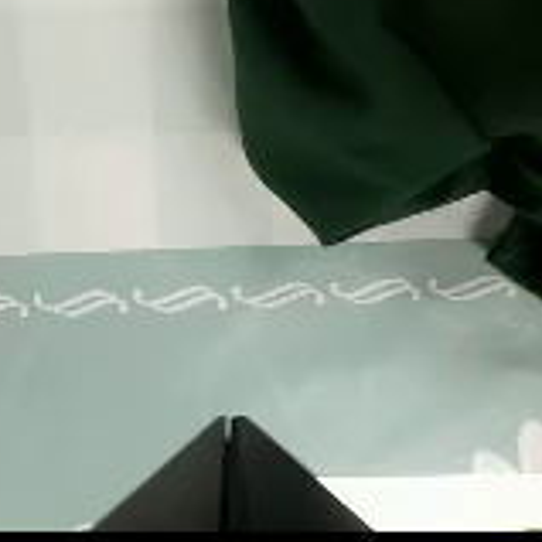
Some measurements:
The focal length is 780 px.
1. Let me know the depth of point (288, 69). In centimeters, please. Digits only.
24.4
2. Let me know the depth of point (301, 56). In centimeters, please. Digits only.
24.3
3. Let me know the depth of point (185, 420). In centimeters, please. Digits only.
31.4
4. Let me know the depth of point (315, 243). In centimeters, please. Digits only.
29.5
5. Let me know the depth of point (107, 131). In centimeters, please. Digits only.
26.7
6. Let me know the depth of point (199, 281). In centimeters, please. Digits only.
29.4
